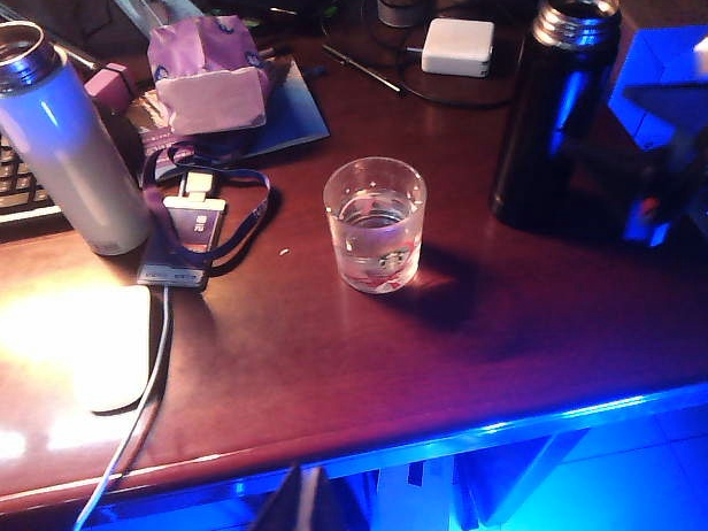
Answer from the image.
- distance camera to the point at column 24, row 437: 0.39 m
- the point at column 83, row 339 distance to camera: 0.44 m
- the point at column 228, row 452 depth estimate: 0.38 m
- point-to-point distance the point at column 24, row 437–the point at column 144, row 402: 0.09 m
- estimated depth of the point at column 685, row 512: 1.07 m
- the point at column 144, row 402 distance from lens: 0.40 m
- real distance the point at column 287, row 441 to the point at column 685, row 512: 1.08 m
